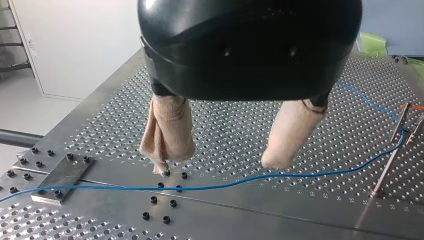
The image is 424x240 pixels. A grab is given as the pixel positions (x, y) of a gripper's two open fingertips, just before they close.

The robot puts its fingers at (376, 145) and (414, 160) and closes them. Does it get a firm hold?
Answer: Yes

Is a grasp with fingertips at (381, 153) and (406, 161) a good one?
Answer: Yes

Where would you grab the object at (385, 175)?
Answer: [[385, 148], [405, 156]]

